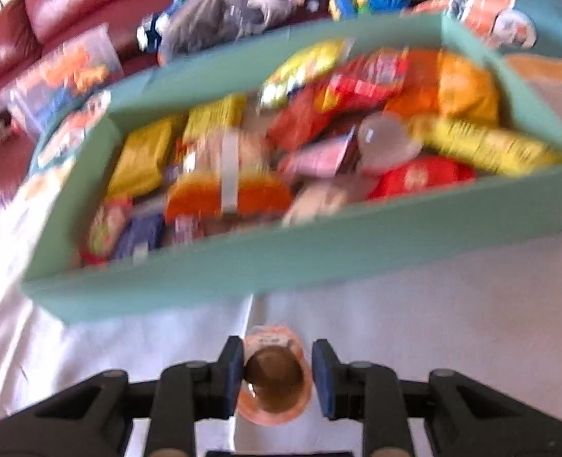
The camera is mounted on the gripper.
**Question:** Give the 3D distance separating the spot at <372, 89> and the spot at <192, 318>. Use centimeters. Just the number.
**Answer:** 21.2

**Question:** Find the distance between the spot at <286, 18> and the camera. Use centimeters. Just the number.
**Answer:** 65.2

**Question:** What's the camera depth reading for the spot at <273, 261> in centimeters? Just the number.
**Answer:** 20.6

**Question:** Figure out whether the spot at <535, 185> or the spot at <372, 89> is nearer the camera.
**Answer:** spot at <535, 185>

**Question:** Could you estimate how far the spot at <447, 179> is from the camera in centimeters? Just the number.
**Answer:** 22.1

**Question:** Compute the norm of the vector from the spot at <273, 261> to the spot at <447, 179>. Use centimeters. Just the number.
**Answer:** 12.0

**Question:** What is the depth value of the spot at <35, 269> in centimeters? Just the number.
**Answer:** 25.4

**Question:** what's the real distance the spot at <286, 18> to the spot at <535, 185>
Use centimeters. Just the number.
**Answer:** 63.2

